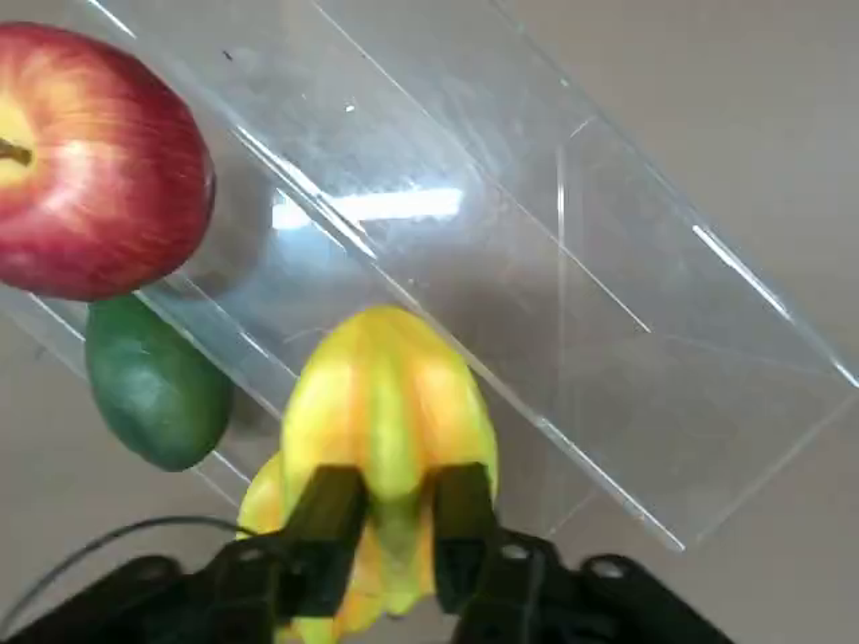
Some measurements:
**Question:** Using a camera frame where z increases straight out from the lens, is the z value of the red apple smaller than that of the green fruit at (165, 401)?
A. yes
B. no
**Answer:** A

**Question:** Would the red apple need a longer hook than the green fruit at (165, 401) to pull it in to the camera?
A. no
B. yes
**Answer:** A

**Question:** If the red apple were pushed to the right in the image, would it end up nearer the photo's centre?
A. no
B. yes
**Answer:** B

